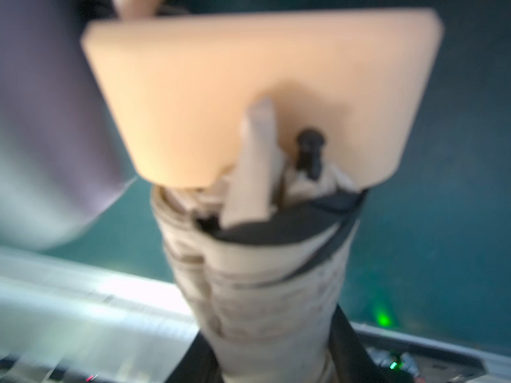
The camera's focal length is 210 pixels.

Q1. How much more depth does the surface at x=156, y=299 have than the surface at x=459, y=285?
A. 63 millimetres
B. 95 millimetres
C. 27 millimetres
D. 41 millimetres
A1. B

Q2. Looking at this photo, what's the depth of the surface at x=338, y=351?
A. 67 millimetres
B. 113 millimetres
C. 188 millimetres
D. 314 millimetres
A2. A

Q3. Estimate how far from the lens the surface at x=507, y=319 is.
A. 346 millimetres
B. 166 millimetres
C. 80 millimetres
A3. B

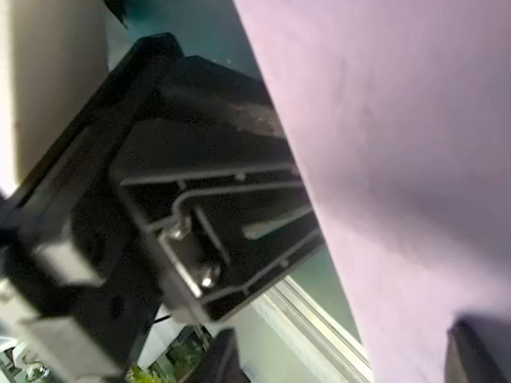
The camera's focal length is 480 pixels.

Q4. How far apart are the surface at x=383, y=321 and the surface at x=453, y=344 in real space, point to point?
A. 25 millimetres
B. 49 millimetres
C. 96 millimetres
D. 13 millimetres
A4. A

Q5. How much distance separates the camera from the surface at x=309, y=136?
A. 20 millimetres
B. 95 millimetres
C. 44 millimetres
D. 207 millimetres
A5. B

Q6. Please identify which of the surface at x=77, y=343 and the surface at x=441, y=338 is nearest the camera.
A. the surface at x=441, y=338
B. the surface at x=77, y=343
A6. A

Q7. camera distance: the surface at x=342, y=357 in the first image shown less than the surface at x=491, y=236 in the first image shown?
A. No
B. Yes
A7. B

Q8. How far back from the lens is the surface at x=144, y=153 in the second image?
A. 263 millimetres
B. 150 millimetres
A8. B

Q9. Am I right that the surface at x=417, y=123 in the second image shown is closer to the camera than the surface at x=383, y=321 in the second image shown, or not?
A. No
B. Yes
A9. B

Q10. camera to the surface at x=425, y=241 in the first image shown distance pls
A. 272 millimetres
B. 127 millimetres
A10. B

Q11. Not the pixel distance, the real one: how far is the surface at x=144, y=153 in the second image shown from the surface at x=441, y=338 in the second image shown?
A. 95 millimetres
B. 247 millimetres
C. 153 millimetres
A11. A

